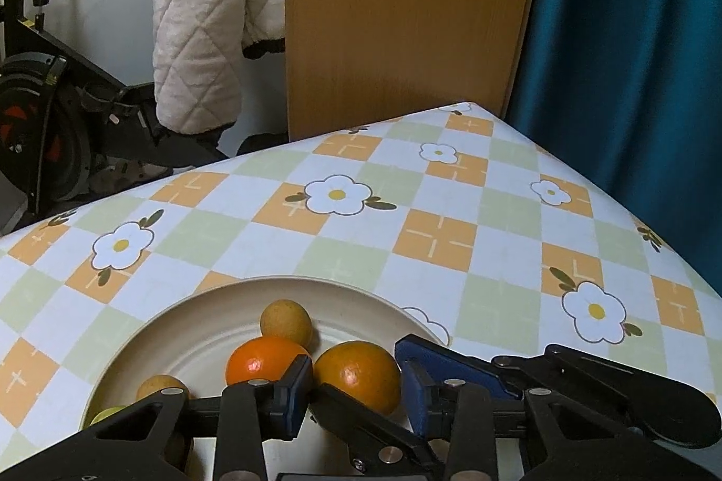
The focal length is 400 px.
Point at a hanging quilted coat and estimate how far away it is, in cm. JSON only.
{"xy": [202, 23], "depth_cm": 49.0}
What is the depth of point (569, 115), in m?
0.443
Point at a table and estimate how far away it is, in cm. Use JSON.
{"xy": [470, 233], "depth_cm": 28.9}
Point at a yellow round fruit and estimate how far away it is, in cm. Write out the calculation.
Pixel: (286, 322)
Endpoints: (262, 313), (312, 328)
Size in pixels = sqrt((312 - 262)^2 + (328 - 313)^2) = 52 px
True size ≈ 2.7 cm
Depth = focal length * true size / size in pixels = 400 * 2.7 / 52 = 20.8 cm
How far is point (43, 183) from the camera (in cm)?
90.3
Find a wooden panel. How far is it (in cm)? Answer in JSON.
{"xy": [401, 23], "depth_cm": 41.5}
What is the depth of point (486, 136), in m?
0.403
